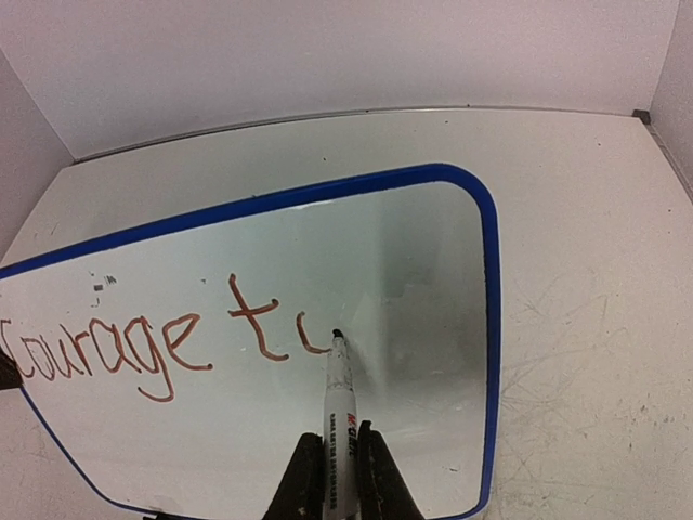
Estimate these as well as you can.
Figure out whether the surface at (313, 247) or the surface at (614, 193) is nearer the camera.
the surface at (313, 247)
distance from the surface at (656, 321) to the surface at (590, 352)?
~8.3 centimetres
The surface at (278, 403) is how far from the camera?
~16.0 centimetres
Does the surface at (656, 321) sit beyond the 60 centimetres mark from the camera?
no
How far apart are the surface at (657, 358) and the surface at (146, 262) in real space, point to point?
~37.4 centimetres
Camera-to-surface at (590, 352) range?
~25.4 centimetres
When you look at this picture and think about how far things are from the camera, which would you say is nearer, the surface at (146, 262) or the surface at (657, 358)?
the surface at (146, 262)
